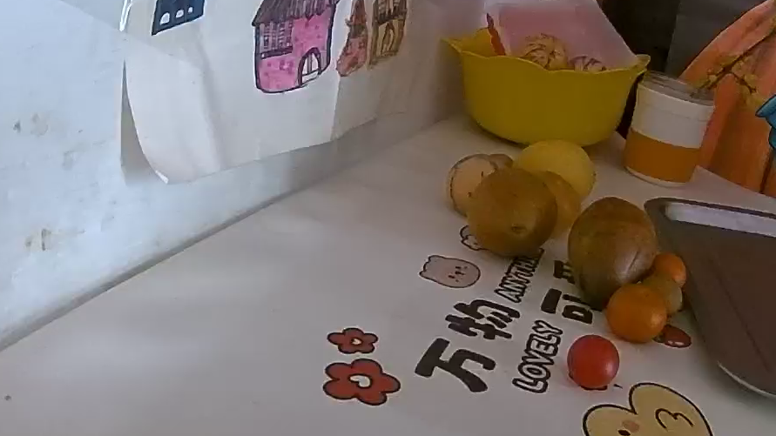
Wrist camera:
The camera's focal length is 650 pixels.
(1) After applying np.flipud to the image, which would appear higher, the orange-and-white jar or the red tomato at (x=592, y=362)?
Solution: The red tomato
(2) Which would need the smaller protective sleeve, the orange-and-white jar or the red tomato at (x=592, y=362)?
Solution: The red tomato
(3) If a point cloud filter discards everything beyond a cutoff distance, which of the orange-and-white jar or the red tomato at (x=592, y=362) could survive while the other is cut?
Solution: The red tomato
